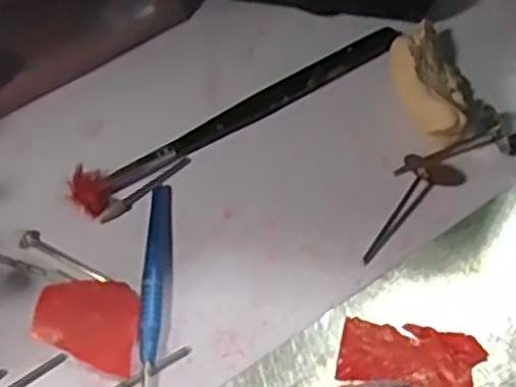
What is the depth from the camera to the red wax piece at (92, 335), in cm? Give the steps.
Edge pixels: (30, 330), (138, 330)
Real size across the view ≈ 3.7 cm
Apparent size = 138 - 30 = 108 px
Focal length ≈ 760 px
Distance from the camera = focal length * real size / apparent size = 760 * 3.7 / 108 = 26.0 cm
